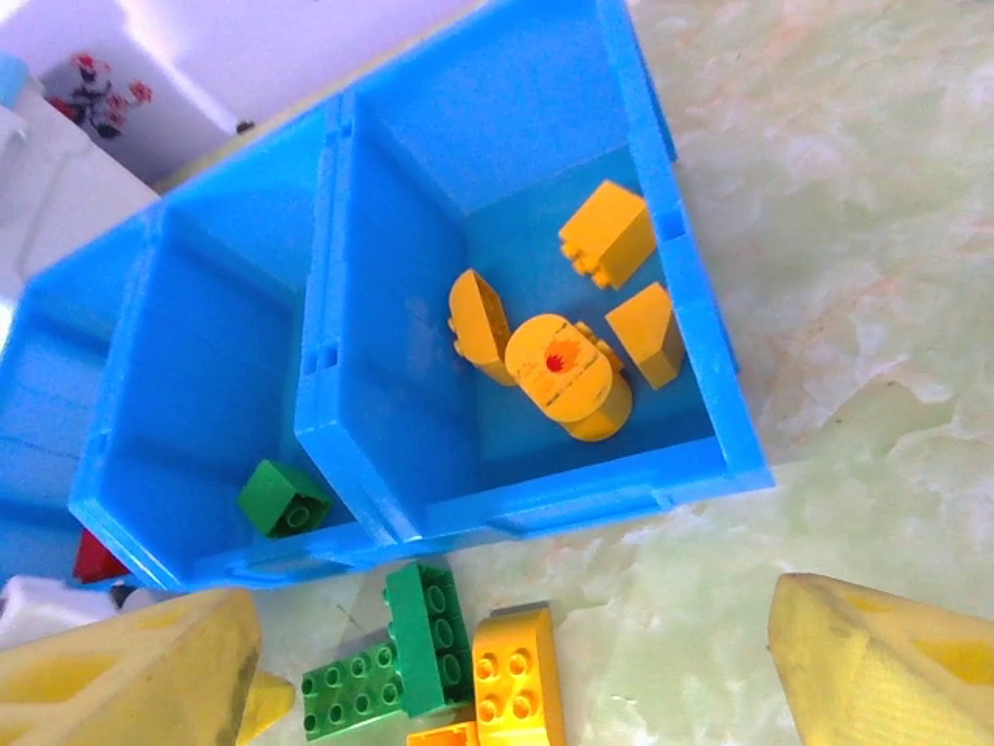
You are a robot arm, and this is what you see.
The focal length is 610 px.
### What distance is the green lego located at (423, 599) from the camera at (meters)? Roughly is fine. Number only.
0.28

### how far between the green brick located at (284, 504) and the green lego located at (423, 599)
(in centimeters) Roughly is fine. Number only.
11

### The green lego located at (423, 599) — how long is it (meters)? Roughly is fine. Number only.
0.06

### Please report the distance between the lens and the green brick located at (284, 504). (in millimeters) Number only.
336

